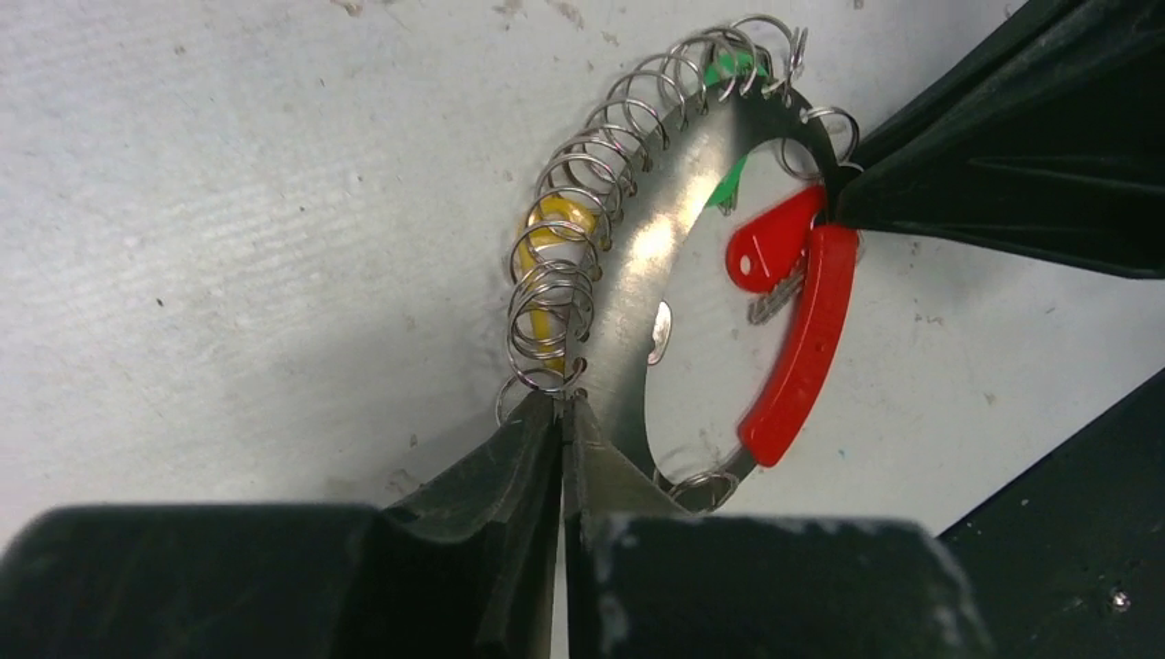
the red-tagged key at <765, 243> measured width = 0.02 meters.
